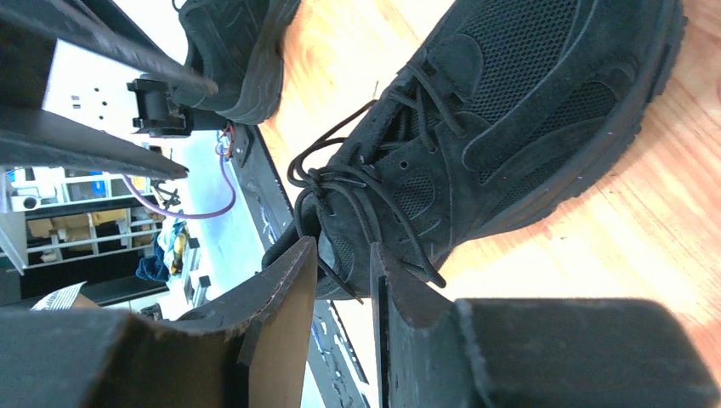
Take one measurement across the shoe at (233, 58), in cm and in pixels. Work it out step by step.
True span ≈ 10.6 cm
Endpoints: (188, 55), (282, 62)
Apparent span = √((282 - 188)² + (62 - 55)²) = 94 px
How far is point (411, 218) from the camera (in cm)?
18.9
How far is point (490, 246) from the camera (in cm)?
23.9
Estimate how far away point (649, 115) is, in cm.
16.2
